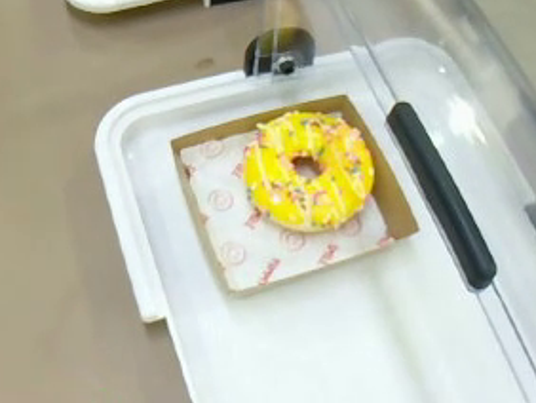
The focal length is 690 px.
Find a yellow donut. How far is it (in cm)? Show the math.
Position in the image: (306, 202)
Endpoints: (244, 172), (373, 172)
Apparent span = 373 - 244 = 129 px
Real span: about 9.3 cm
Depth = focal length * real span / apparent span = 690 * 9.3 / 129 = 49.7 cm
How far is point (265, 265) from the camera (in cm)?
48.2
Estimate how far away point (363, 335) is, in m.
0.469
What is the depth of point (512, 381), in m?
0.464
